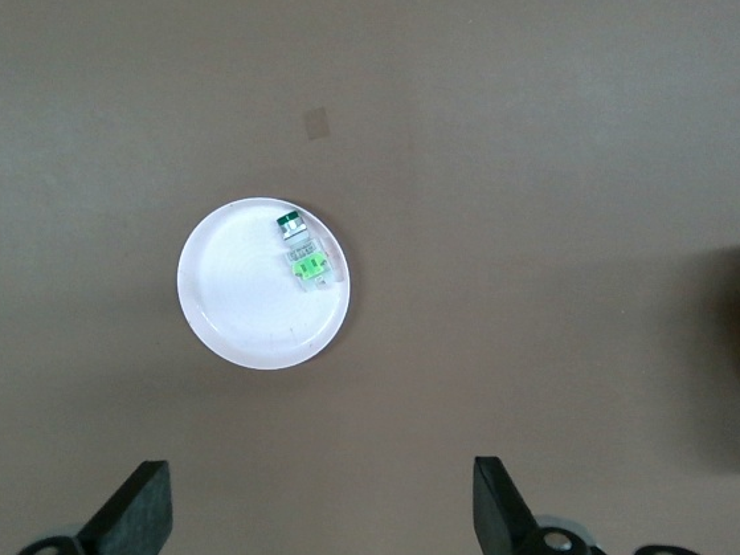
Need depth of point (94, 396) from the camera. A rough figure will do. 59 cm
What's the camera's distance to point (485, 419)? A rough figure will do. 58 cm
At what distance from the camera does point (732, 518) appear? A rough figure will do. 59 cm
what's the real distance point (21, 376) to point (346, 205)
A rough figure will do. 43 cm
Guess how far point (21, 376) is from the lens. A rough figure will do. 59 cm
If I'm looking through this camera, how far away is point (628, 141)? A rough figure will do. 52 cm
From the camera, how far is point (101, 232)? A rough figure will do. 55 cm
does point (346, 205) exceed 100 cm in distance from the camera nope
